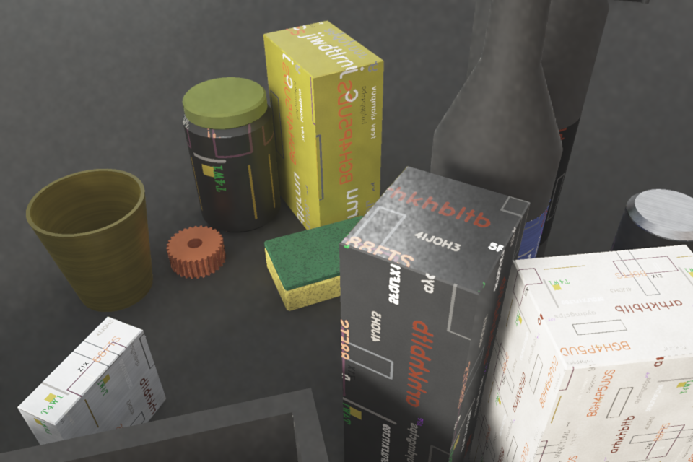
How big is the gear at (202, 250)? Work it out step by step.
Actual size: about 4.9 cm
Edge pixels: (169, 259), (223, 245)
Size in the image = sqrt((223 - 169)^2 + (259 - 245)^2) = 56 px
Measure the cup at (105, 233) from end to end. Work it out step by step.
Actual size: about 11.7 cm
Edge pixels: (66, 175), (146, 293)
Size in the image = sqrt((146 - 66)^2 + (293 - 175)^2) = 143 px
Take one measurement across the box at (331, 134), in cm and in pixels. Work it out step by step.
Actual size: about 17.7 cm
Edge pixels: (321, 22), (340, 220)
Size in the image = sqrt((340 - 321)^2 + (220 - 22)^2) = 199 px
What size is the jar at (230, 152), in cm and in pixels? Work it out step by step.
Actual size: about 14.3 cm
Edge pixels: (223, 78), (238, 232)
Size in the image = sqrt((238 - 223)^2 + (232 - 78)^2) = 155 px
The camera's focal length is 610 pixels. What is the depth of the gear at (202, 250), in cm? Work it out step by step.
Distance from the camera = focal length * actual size / size in the image = 610 * 4.9 / 56 = 53.4 cm
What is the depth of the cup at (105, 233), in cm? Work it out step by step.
Distance from the camera = focal length * actual size / size in the image = 610 * 11.7 / 143 = 49.9 cm
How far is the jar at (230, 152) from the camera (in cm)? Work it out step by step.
Distance from the camera = focal length * actual size / size in the image = 610 * 14.3 / 155 = 56.3 cm
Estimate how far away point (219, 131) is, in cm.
51.8
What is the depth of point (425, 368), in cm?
30.1
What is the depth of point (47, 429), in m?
0.354
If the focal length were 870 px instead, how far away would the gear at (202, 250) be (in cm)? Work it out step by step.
Distance from the camera = focal length * actual size / size in the image = 870 * 4.9 / 56 = 76.1 cm
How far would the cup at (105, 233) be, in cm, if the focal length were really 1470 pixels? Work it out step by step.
Distance from the camera = focal length * actual size / size in the image = 1470 * 11.7 / 143 = 120.3 cm
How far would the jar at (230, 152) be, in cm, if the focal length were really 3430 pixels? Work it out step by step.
Distance from the camera = focal length * actual size / size in the image = 3430 * 14.3 / 155 = 316.4 cm
